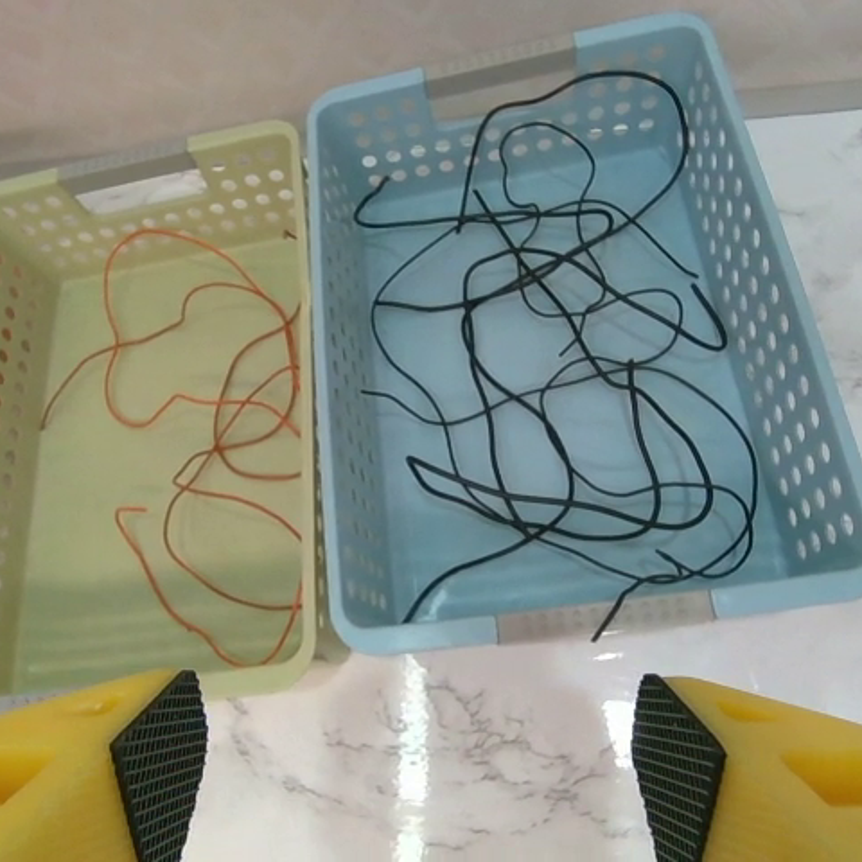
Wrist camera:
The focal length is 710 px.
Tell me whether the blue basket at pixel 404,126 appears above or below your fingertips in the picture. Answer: above
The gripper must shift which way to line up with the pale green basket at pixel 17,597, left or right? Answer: left
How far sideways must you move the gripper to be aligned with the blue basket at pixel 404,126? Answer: left 0.009 m
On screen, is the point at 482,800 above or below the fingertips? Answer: below
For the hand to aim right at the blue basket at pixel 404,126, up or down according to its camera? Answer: up
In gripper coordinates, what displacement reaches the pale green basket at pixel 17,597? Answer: left 0.226 m / down 0.182 m / forward 0.246 m
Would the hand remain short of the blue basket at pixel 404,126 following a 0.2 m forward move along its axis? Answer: yes
